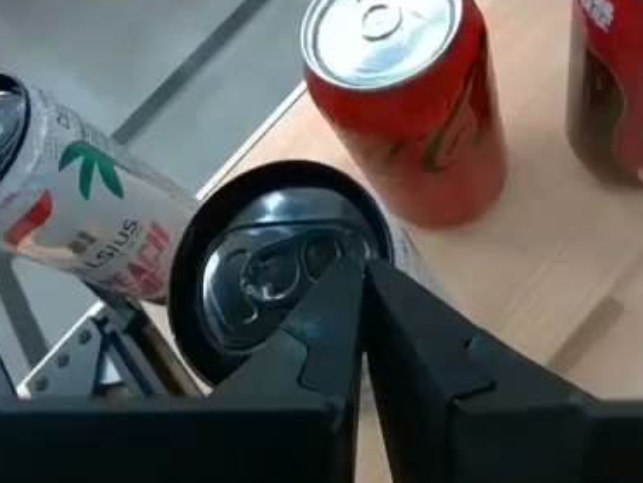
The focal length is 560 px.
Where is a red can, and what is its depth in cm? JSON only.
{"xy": [400, 76], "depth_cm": 16.9}
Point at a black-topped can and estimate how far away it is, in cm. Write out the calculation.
Location: (290, 216)
Edge pixels: (170, 302), (389, 214)
Apparent size = √((389 - 170)² + (302 - 214)²) = 236 px
Physical size ≈ 5.4 cm
Depth = focal length · physical size / apparent size = 560 · 5.4 / 236 = 12.8 cm
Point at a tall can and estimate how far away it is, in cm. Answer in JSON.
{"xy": [24, 181], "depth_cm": 17.6}
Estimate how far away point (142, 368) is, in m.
0.33
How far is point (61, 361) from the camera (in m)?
0.35
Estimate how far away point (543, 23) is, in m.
0.30
